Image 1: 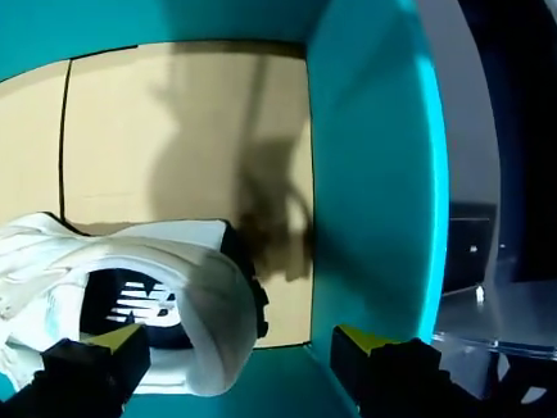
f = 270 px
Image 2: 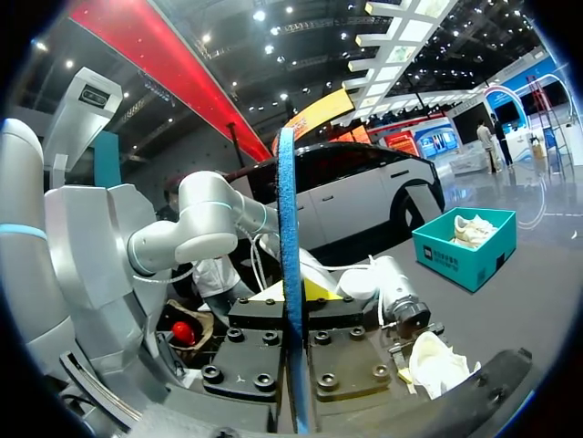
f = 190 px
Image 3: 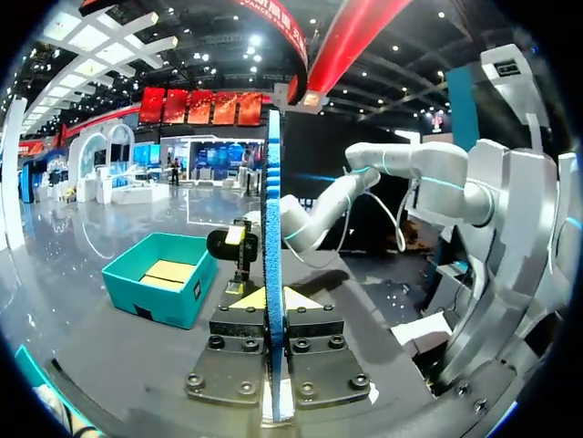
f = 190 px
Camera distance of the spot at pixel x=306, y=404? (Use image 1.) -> The distance from the camera to the spot at pixel x=306, y=404 is 143 millimeters.
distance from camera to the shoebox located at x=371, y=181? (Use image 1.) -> The estimated depth of the shoebox located at x=371, y=181 from the camera is 134 millimeters.
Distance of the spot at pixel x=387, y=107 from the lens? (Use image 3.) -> Looking through the camera, the spot at pixel x=387, y=107 is about 5936 millimeters away.
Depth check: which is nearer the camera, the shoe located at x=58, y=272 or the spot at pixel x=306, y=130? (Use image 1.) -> For the shoe located at x=58, y=272 versus the spot at pixel x=306, y=130, closer to the camera is the shoe located at x=58, y=272.
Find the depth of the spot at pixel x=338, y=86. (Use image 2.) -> The distance between the lens and the spot at pixel x=338, y=86 is 6410 millimeters.
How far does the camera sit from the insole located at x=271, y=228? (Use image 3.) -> The depth of the insole located at x=271, y=228 is 92 millimeters.
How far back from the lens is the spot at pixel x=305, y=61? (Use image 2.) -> In camera coordinates, the spot at pixel x=305, y=61 has a depth of 4974 millimeters.
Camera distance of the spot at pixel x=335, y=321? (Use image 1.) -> As far as I can tell, the spot at pixel x=335, y=321 is 173 millimeters from the camera.
